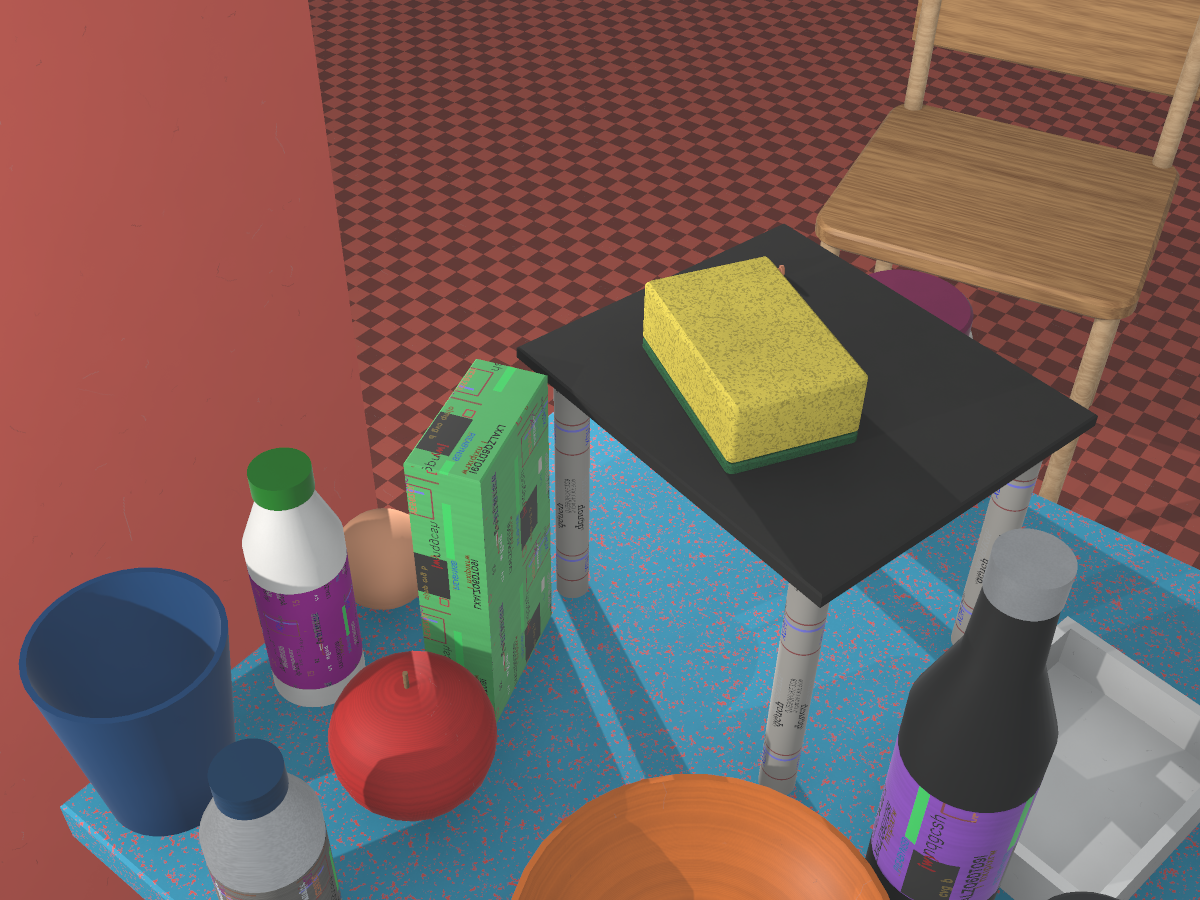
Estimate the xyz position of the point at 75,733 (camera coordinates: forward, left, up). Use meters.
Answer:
(0.583, 0.227, -0.123)

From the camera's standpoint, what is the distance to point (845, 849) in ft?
1.997

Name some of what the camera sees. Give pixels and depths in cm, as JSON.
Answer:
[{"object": "box", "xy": [484, 525], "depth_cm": 60.9}, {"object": "cup", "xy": [133, 669], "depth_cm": 66.8}]

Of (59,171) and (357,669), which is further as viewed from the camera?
(59,171)

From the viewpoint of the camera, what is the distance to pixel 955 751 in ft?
1.719

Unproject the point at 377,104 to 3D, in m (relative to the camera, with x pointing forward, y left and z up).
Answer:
(3.059, 0.505, 0.784)

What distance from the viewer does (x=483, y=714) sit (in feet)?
2.107

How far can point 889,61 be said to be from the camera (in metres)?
3.251

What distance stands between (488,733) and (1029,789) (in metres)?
0.248

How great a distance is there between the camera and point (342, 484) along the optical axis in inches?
53.11

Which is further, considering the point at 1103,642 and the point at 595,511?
the point at 595,511

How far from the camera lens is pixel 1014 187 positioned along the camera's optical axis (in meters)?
1.941

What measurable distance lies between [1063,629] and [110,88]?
71.7 centimetres

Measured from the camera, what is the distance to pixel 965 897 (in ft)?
1.910

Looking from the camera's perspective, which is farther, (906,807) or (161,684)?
(161,684)

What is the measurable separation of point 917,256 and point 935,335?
118.1 cm

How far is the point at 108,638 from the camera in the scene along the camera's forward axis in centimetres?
65.1

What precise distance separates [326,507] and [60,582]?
54.4 cm
